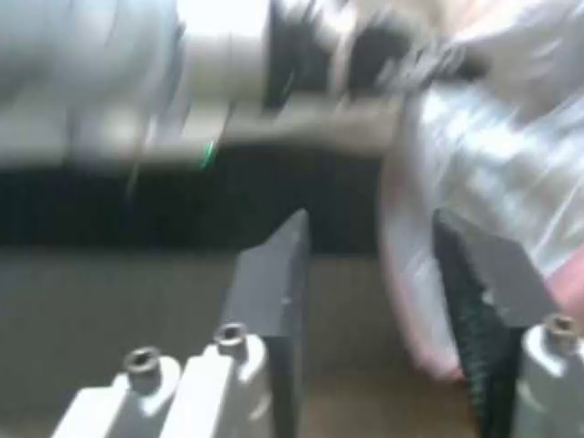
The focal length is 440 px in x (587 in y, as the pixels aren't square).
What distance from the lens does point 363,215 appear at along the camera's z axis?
518mm

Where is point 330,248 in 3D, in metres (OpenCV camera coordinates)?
(0.048, 0.027, 0.528)

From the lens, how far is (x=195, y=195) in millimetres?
495

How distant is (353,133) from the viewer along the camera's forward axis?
0.457 metres

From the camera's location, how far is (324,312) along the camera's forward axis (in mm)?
581

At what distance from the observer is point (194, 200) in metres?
0.498

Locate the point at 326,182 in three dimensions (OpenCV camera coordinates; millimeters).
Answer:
(40, -31, 500)

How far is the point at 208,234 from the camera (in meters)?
0.510

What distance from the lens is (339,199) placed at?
0.509m

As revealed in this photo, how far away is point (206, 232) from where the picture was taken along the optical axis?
0.509 meters

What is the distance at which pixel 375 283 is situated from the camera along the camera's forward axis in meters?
0.562
